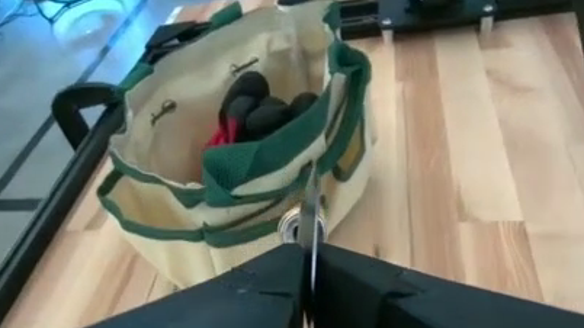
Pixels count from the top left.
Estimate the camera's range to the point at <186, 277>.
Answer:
29.7 centimeters
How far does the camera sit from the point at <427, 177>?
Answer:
39.3 centimeters
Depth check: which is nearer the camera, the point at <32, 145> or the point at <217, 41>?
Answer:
the point at <217, 41>
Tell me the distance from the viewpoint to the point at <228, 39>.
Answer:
34.9 centimeters
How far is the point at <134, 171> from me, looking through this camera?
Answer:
24.9 centimeters
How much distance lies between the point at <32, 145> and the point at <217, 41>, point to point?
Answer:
224.0 centimeters
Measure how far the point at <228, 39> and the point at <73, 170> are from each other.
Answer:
24.1 centimeters
